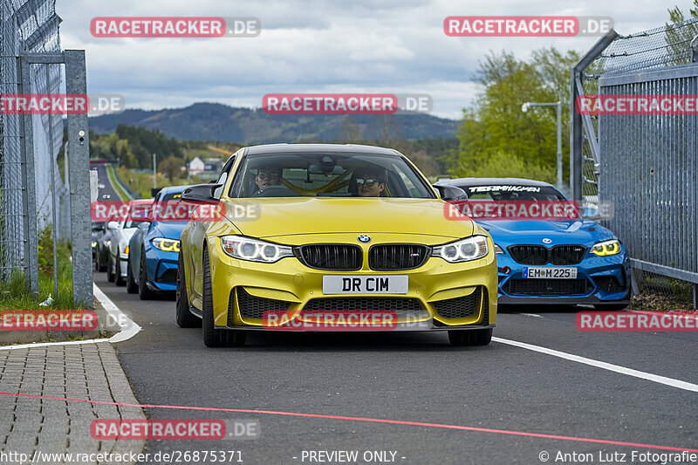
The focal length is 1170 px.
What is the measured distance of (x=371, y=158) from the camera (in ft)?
32.4

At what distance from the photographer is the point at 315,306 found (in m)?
8.09

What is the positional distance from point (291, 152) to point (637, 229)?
6042 millimetres

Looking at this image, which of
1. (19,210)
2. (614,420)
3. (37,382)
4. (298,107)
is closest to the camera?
(614,420)

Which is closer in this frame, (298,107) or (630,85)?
(630,85)

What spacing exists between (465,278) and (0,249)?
209 inches

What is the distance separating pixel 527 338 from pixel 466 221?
4.35 feet

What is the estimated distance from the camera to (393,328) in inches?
322

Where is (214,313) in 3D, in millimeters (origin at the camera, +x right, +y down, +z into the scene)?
(-966, 581, 8414)

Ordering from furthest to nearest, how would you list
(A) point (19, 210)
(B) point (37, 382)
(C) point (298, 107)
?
(C) point (298, 107), (A) point (19, 210), (B) point (37, 382)

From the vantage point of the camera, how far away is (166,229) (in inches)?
588

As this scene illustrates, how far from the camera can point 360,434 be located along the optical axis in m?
5.29

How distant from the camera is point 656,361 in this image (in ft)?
25.9

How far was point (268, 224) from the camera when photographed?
832 centimetres

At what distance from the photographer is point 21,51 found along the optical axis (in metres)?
12.8

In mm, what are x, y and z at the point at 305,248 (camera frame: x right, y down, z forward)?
(-299, 109, 8125)

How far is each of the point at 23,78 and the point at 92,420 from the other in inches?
244

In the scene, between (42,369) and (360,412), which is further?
(42,369)

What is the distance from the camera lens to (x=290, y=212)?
28.1ft

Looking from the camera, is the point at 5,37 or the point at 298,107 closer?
the point at 5,37

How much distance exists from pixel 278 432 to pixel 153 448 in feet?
1.99

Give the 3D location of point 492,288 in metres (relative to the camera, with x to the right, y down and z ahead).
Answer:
(1.03, 0.40, 8.42)

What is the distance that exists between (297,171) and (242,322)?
1855mm
